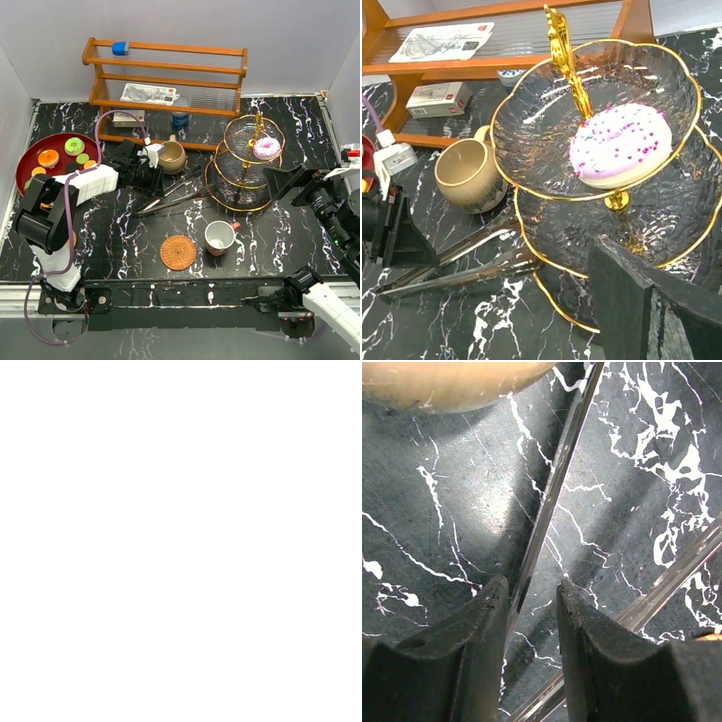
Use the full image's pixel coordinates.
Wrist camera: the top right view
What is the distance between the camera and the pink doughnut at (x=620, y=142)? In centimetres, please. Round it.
27cm.
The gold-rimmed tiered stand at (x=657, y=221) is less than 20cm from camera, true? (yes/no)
No.
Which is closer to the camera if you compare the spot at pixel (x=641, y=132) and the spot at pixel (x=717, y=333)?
The spot at pixel (x=717, y=333).
